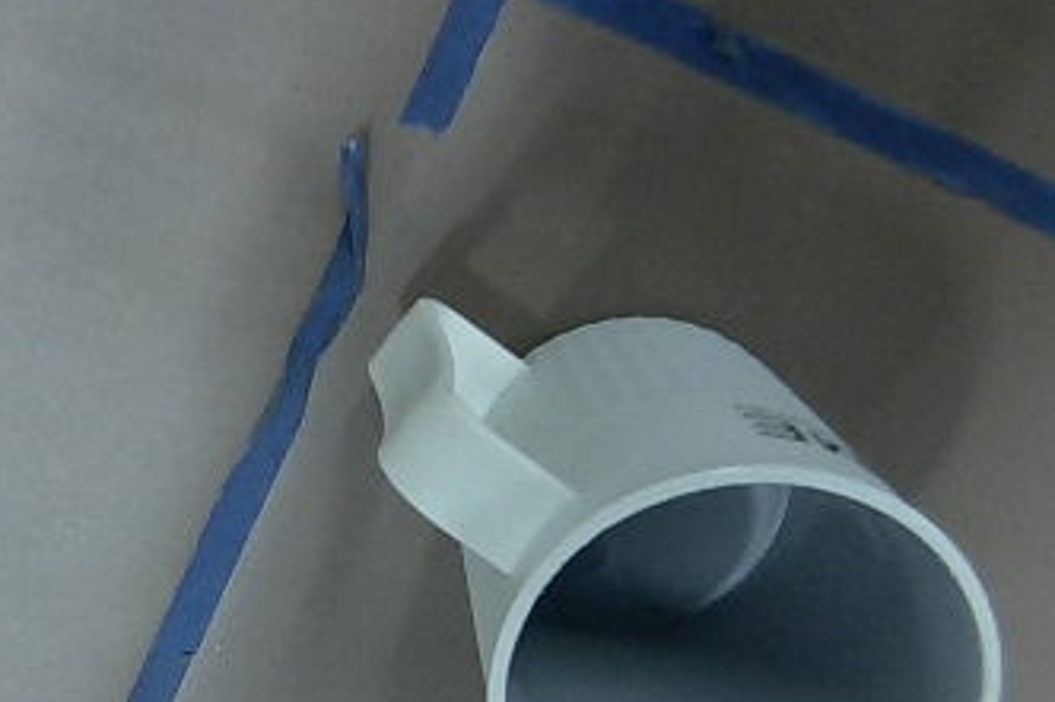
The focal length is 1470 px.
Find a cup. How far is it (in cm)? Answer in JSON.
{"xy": [745, 655], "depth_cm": 31.5}
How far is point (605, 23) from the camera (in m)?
0.294
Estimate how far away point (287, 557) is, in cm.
33.6
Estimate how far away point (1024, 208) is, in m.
0.307
